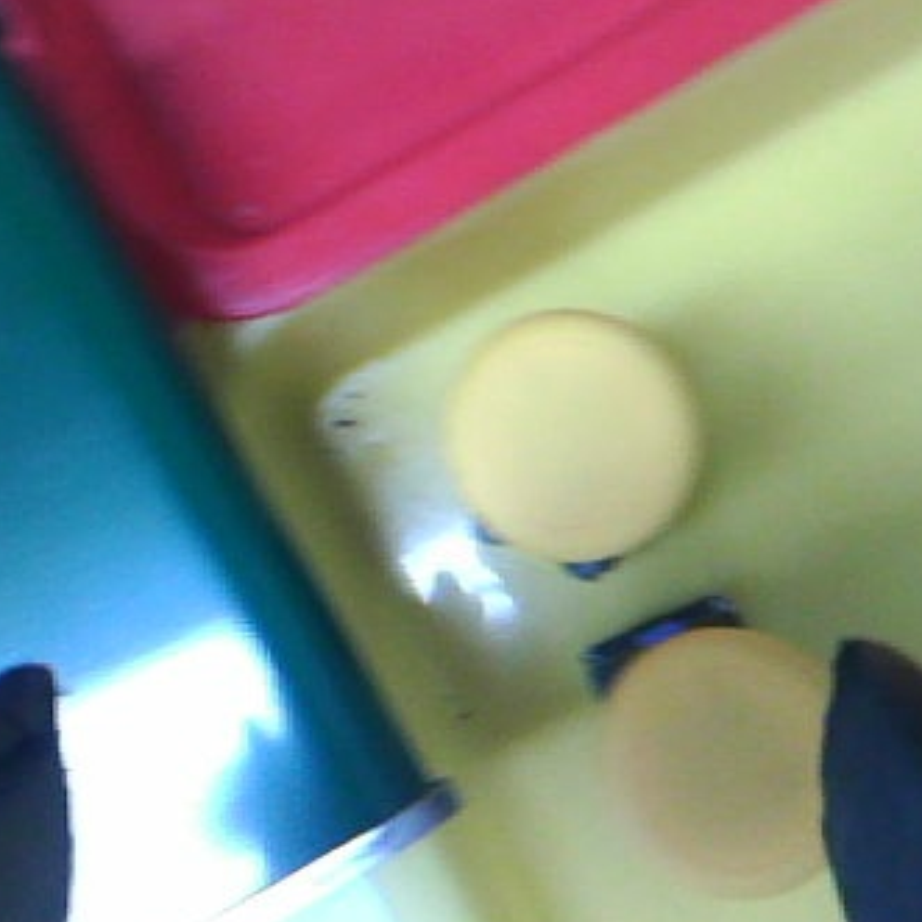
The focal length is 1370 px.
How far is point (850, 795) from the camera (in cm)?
11.0
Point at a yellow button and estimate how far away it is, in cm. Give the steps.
Pixel: (572, 424)
Opposite edges: (447, 435), (697, 435)
Size in pixels = 697 - 447 = 250 px
Actual size ≈ 3.8 cm
Depth = focal length · actual size / size in pixels = 1370 · 3.8 / 250 = 20.8 cm
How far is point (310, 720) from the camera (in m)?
0.21
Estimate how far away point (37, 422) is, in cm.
22.1
